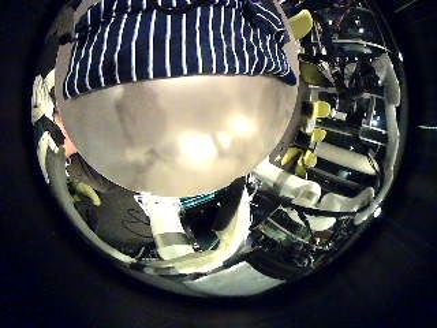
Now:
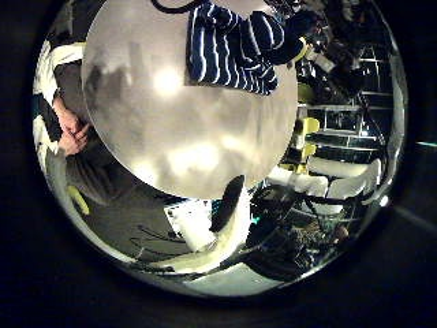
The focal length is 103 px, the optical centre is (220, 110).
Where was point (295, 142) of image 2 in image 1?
[305, 126]
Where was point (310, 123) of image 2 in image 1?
[321, 107]
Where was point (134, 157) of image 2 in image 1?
[92, 156]
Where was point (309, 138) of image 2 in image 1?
[319, 122]
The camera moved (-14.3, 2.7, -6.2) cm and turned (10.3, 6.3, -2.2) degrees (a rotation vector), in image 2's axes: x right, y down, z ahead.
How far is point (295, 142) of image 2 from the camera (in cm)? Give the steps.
Match in image 1: (305, 126)
Lens distortion: too large to triangulate
Depth ≈ 291.5 cm
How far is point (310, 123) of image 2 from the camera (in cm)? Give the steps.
Match in image 1: (321, 107)
Lens distortion: too large to triangulate
Depth ≈ 232.3 cm
